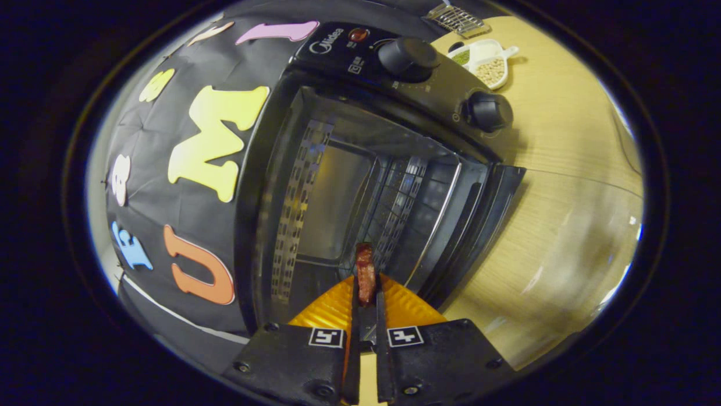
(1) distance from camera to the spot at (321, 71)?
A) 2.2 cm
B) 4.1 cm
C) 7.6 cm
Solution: C)
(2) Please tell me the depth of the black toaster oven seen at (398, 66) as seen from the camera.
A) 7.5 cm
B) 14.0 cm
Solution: A)
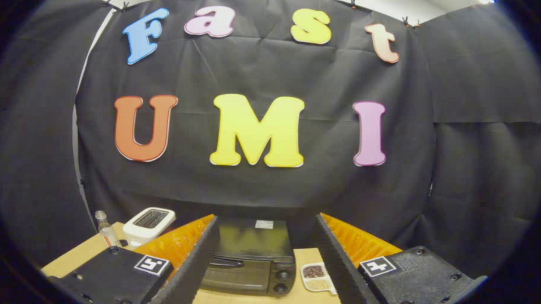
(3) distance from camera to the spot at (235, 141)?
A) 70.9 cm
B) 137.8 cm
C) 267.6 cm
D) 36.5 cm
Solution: A)
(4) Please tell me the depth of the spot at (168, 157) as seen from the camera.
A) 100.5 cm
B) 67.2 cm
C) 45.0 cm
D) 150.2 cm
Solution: B)
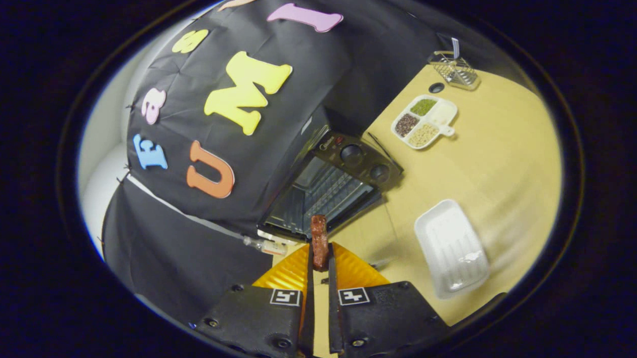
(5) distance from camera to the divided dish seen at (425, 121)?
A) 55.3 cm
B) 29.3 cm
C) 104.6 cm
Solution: B)
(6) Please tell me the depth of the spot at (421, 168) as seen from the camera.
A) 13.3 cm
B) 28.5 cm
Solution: B)
